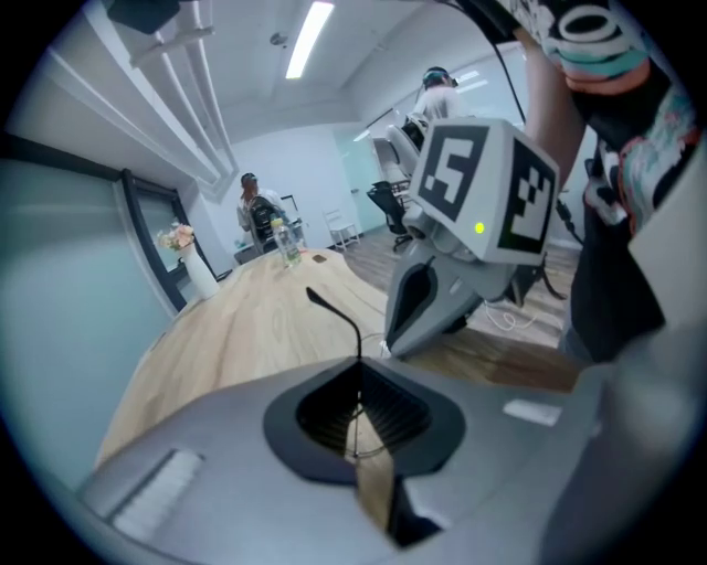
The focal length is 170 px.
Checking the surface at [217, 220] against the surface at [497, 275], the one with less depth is the surface at [497, 275].
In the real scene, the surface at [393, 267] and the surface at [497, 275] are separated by 2016 mm, point to point.
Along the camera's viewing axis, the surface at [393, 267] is 2055 mm out.
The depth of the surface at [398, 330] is 151 mm.
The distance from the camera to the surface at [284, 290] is 418 mm.
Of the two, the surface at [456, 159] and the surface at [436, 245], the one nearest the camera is the surface at [456, 159].
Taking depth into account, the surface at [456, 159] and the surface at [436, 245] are 60 mm apart.
